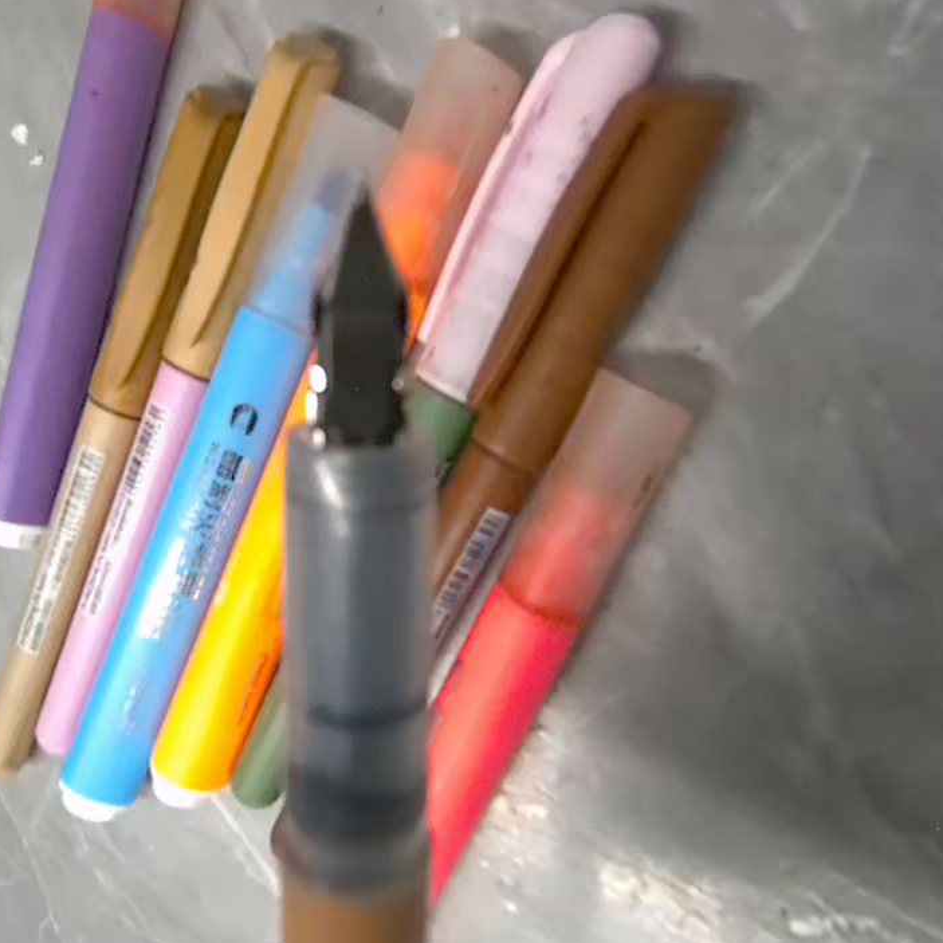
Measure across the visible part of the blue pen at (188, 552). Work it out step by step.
Real size ≈ 13.3 cm
Edges: (85, 819), (360, 109)
Size in the image = √((360 - 85)² + (819 - 109)²) = 761 px
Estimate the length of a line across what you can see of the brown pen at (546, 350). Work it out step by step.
Real size ≈ 1.5 cm
Edges: (502, 326), (591, 376)
Size in the image = √((591 - 502)² + (376 - 326)²) = 102 px
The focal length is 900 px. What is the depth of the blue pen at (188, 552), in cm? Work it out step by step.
Distance from the camera = focal length × real size / size in the image = 900 × 13.3 / 761 = 15.7 cm
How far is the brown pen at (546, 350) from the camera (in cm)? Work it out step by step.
Distance from the camera = focal length × real size / size in the image = 900 × 1.5 / 102 = 13.2 cm
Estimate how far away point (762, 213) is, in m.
0.136
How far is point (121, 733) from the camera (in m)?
0.171
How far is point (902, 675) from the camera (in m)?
0.131
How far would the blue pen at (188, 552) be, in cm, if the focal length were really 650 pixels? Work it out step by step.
Distance from the camera = focal length × real size / size in the image = 650 × 13.3 / 761 = 11.4 cm
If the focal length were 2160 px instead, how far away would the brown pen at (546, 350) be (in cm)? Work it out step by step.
Distance from the camera = focal length × real size / size in the image = 2160 × 1.5 / 102 = 31.8 cm
